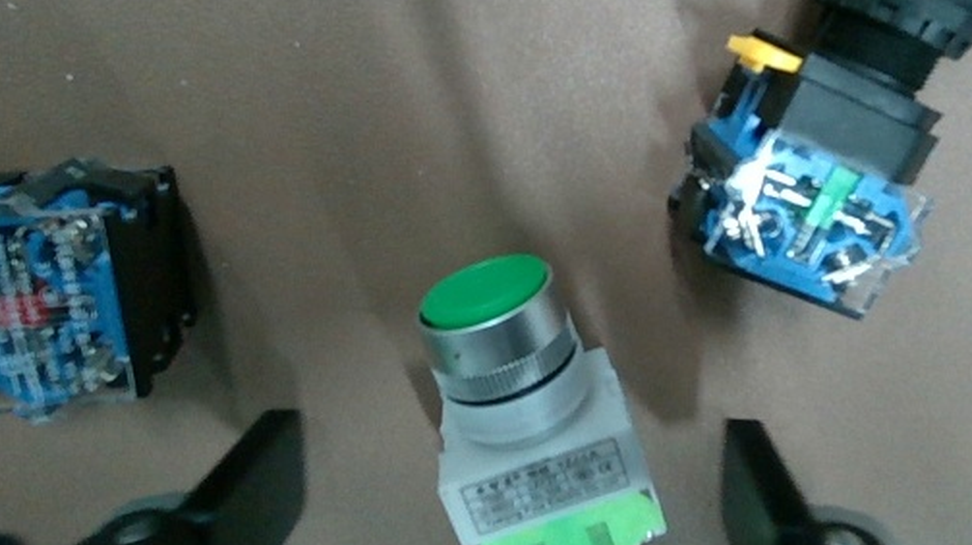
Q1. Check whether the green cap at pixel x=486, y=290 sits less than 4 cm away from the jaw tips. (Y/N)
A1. N

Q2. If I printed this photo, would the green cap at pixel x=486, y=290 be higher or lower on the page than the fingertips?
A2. higher

